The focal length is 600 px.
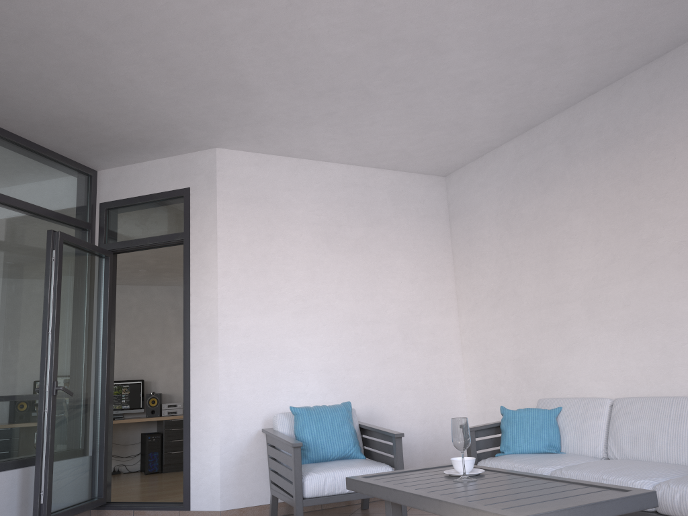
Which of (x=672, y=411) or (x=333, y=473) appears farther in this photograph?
(x=333, y=473)

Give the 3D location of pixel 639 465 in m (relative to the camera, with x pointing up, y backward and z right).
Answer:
(-1.14, -3.26, 1.62)

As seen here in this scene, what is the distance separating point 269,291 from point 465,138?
2070 mm

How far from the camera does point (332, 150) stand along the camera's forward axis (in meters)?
5.08

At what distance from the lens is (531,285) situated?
479 cm

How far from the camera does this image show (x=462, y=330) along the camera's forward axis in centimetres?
555

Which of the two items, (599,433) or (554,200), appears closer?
(599,433)

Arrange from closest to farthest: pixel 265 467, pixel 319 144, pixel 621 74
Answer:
pixel 621 74 → pixel 265 467 → pixel 319 144

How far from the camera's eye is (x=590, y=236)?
14.1 feet

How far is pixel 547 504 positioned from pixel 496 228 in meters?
3.27

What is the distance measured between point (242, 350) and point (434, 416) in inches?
72.7

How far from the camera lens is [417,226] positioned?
5.63m

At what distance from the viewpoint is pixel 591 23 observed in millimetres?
3441

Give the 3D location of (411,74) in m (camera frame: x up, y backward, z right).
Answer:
(1.20, -3.90, 0.44)

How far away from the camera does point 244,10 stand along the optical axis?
3.15 meters

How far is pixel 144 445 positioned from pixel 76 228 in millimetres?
4393

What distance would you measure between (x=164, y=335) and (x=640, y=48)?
7.48 meters

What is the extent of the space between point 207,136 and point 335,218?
1.30 metres

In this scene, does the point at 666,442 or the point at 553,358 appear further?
the point at 553,358

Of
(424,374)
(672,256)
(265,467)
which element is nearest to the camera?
(672,256)

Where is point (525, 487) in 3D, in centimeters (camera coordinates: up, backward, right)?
(-98, -254, 78)

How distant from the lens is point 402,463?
4049 mm

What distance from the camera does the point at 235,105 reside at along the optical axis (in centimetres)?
418
